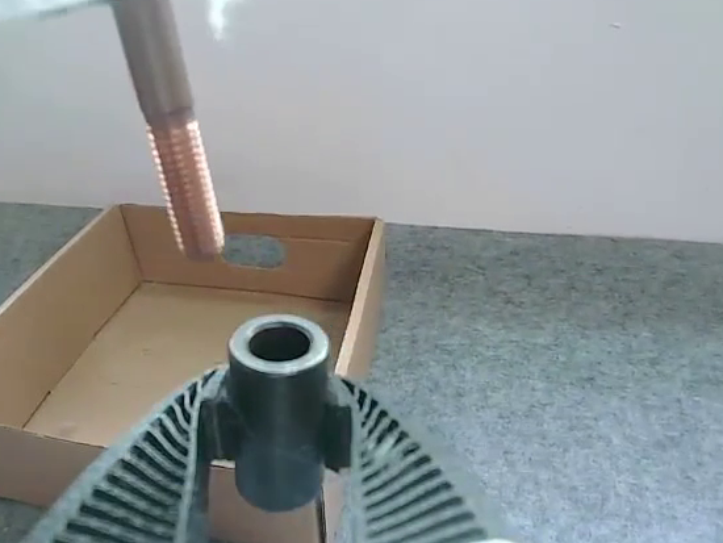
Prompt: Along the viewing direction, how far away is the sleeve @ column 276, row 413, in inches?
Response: approx. 4.1in

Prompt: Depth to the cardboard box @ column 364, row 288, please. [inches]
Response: approx. 12.4in

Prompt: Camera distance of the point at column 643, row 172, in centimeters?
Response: approx. 43.0cm

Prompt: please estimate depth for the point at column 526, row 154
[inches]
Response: approx. 17.2in

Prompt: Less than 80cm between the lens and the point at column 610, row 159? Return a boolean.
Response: true

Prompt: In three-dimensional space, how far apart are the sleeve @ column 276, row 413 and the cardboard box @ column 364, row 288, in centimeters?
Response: approx. 21.2cm

